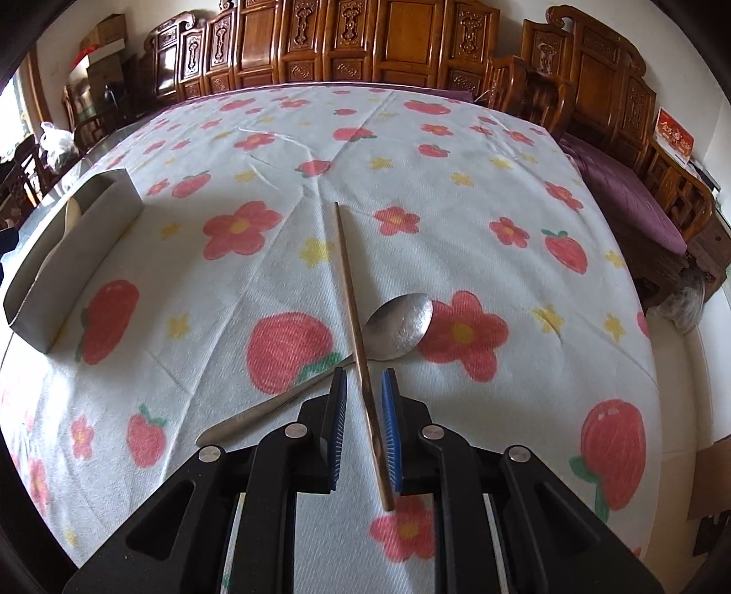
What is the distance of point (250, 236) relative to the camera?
0.635ft

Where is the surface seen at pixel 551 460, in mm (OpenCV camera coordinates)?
(101, 82, 110)

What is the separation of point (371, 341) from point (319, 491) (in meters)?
0.09

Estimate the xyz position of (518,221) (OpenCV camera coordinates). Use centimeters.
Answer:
(13.5, -7.6, 21.1)

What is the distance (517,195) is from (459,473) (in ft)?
0.87

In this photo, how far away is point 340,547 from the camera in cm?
9.2

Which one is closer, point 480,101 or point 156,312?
point 156,312

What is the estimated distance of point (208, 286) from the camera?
0.17m

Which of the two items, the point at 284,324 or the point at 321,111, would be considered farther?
the point at 321,111

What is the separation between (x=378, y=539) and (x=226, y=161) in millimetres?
366

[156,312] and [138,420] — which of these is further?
[156,312]

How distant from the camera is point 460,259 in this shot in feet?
0.60

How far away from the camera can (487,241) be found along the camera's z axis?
194 mm

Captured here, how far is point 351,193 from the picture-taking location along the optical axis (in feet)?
0.73

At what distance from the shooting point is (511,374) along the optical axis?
0.14 metres

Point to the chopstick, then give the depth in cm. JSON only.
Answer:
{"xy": [354, 315], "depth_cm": 15.6}

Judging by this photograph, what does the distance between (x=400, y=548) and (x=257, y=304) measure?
154 mm

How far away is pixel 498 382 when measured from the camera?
0.448ft
